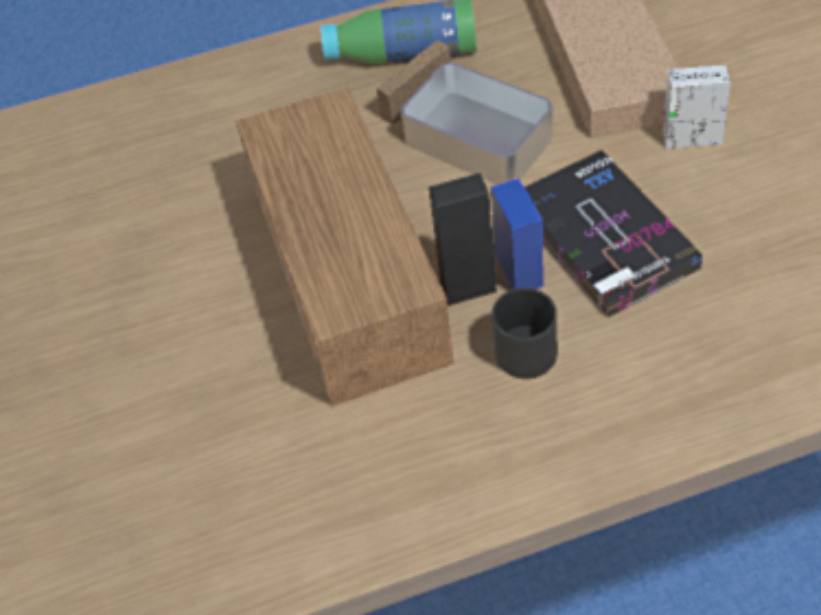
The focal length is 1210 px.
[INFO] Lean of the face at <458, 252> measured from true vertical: 0 deg
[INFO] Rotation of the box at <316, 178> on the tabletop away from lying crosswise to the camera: 71 deg
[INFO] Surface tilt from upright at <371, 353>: 0 deg
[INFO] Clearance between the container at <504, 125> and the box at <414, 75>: 10 mm
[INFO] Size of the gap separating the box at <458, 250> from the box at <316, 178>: 14 mm
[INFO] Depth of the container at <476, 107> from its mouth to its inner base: 32 mm
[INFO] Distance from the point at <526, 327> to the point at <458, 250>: 75 mm
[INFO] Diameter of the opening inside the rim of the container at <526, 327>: 40 mm
